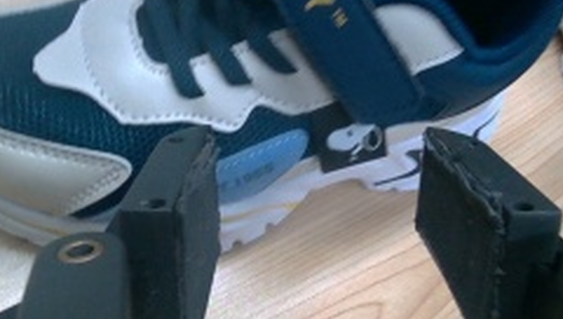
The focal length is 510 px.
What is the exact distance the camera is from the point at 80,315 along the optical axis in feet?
0.205

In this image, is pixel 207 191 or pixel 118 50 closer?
pixel 207 191

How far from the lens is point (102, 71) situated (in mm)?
142

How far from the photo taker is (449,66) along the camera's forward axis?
0.149 metres

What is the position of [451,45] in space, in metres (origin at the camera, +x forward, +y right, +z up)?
(0.149, 0.050, 0.033)

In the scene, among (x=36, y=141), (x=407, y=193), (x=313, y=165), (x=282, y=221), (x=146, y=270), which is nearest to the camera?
(x=146, y=270)

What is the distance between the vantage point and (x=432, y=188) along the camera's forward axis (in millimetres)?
106

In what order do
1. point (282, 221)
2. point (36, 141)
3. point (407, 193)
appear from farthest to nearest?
point (407, 193)
point (282, 221)
point (36, 141)

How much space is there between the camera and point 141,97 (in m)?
0.141

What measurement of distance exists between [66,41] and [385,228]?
13.6cm

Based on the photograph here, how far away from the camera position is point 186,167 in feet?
0.302

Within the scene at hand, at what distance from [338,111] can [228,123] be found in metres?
0.033

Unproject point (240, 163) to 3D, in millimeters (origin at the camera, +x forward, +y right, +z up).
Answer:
(147, -12, -1)

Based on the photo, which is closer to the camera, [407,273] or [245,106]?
[245,106]

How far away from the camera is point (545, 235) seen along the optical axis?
0.077m

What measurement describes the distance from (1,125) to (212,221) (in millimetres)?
71

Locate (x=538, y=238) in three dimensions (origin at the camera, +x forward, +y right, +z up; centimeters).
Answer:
(7.7, 4.0, -1.2)

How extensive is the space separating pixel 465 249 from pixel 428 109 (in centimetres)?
7.4

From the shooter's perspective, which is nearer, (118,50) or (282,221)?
(118,50)

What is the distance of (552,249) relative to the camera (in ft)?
0.256

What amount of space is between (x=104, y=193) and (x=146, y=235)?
0.067 metres

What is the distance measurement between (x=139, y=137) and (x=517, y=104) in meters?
0.215

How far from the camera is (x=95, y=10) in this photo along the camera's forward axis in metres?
0.151
